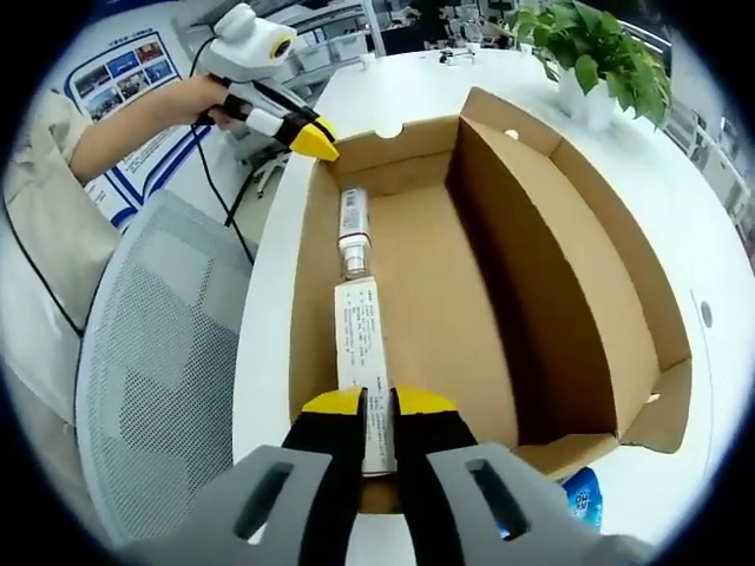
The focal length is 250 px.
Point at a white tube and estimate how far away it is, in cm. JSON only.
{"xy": [354, 217], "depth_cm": 24.2}
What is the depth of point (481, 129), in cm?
19.6
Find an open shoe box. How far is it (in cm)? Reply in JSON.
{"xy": [566, 271], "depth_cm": 10.7}
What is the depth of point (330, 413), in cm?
8.6
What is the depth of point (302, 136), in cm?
19.0
